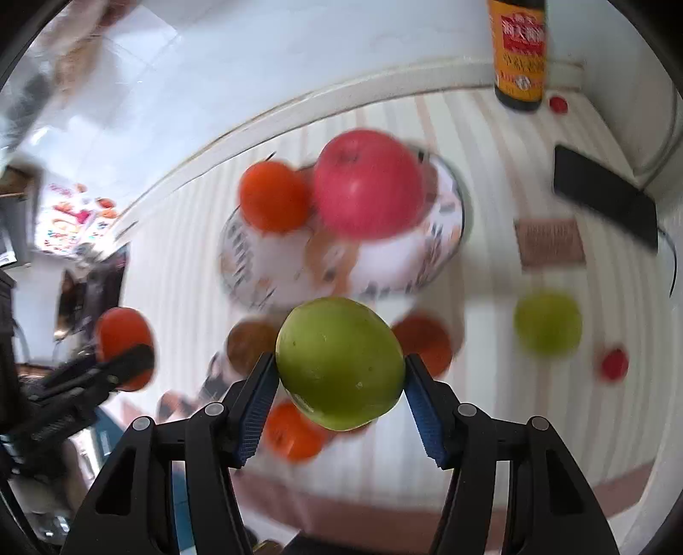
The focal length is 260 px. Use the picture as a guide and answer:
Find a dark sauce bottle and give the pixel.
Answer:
(519,55)

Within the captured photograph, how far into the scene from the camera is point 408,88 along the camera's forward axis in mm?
262

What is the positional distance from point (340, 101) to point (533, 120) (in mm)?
250

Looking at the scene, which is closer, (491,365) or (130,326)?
(130,326)

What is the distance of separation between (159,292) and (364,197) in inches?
16.63

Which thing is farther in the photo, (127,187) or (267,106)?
(127,187)

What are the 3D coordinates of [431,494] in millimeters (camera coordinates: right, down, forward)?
(83, 189, 182)

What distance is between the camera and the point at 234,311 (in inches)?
12.25

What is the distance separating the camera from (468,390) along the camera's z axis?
0.194 meters

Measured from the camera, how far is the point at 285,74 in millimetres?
250

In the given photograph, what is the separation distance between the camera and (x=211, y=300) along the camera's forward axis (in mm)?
333

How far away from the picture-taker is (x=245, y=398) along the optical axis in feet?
0.251

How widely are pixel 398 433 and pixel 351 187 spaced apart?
20.7 cm

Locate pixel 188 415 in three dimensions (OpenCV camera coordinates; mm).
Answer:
(-230, 189, 320)

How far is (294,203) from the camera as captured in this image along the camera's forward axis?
0.778 ft

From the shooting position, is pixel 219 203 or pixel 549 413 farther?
pixel 219 203

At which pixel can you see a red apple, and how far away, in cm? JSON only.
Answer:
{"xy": [369, 183], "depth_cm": 17.6}

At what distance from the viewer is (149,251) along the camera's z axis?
1.492 ft

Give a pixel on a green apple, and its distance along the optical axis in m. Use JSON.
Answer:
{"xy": [340, 363], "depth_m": 0.086}

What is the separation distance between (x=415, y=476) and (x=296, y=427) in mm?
119

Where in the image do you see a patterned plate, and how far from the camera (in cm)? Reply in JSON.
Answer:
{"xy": [409, 273], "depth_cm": 22.0}
